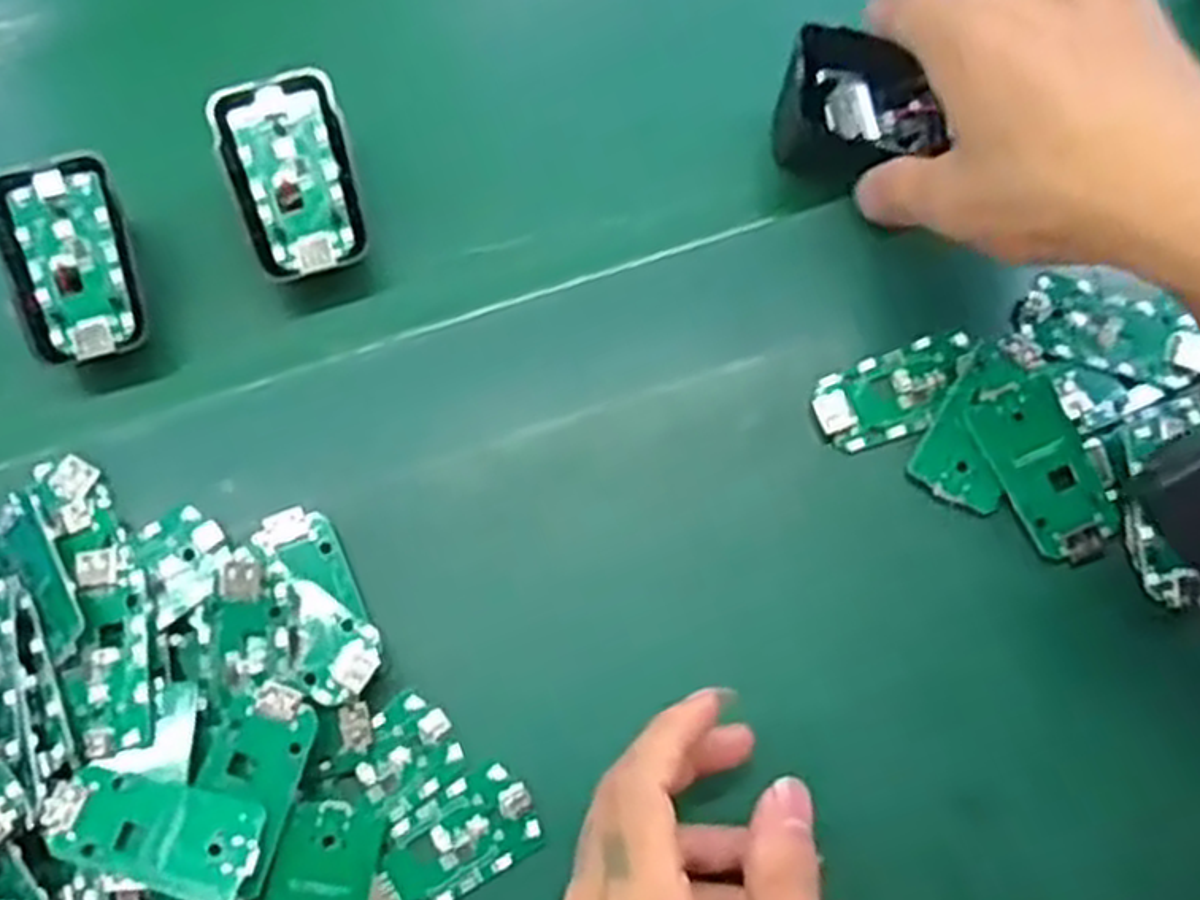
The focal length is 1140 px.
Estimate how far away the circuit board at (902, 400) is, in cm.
40.2
